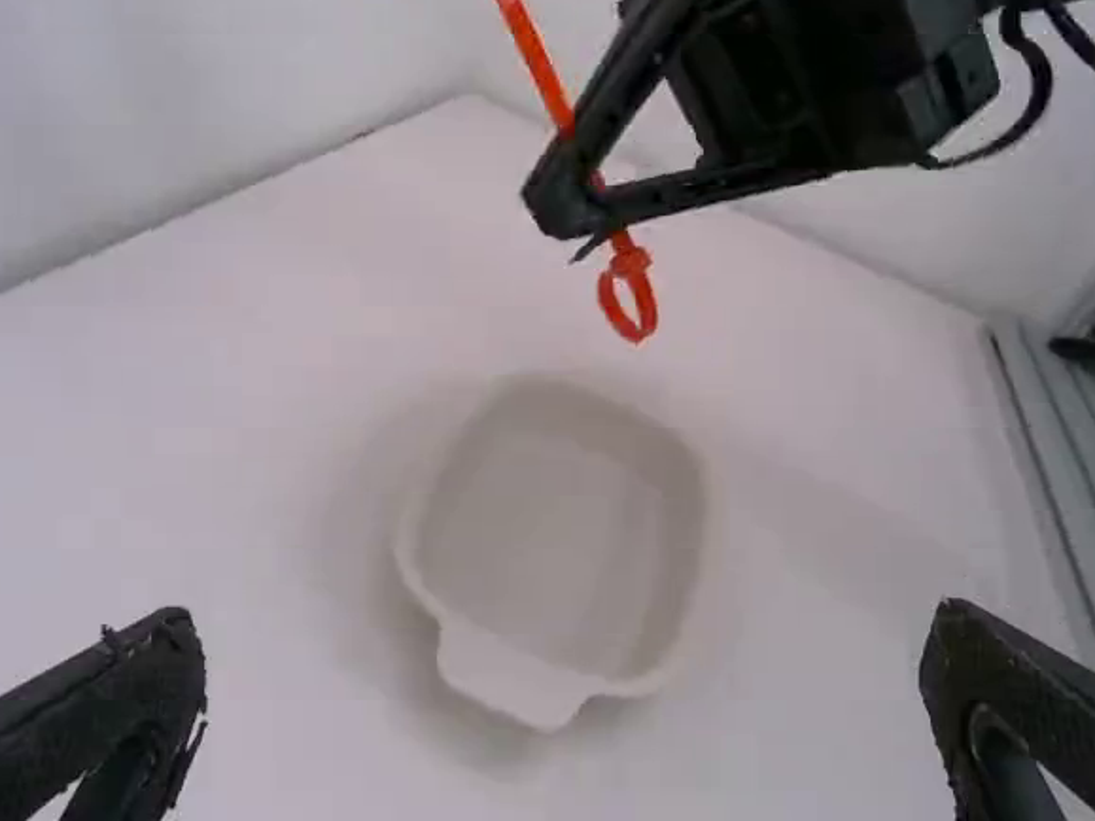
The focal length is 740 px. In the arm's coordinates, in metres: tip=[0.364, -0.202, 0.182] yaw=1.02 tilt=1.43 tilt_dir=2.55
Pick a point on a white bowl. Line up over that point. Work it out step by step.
White bowl: pixel (555, 566)
Going straight down, the gripper lands: below the image
Error right in the image ≈ 0.051 m
Error up in the image ≈ 0.199 m
Image right, in the arm's axes = (cos(yaw), sin(yaw)) = (cos(1.02), sin(1.02)) = (0.523, 0.852)
Image up, in the arm's axes = (-sin(yaw), cos(yaw)) = (-0.852, 0.523)
Move = error right · image right + error up · image up = 0.051 · (0.523, 0.852) + 0.199 · (-0.852, 0.523) = (-0.143, 0.148) m
Goal = tip + move = (0.364, -0.202) + (-0.143, 0.148) = (0.221, -0.054) m
Length of the move = √((-0.143)² + 0.148²) = 0.206 m
Already lined up (within 0.02 m)? 0.206 ≥ 0.02, so no
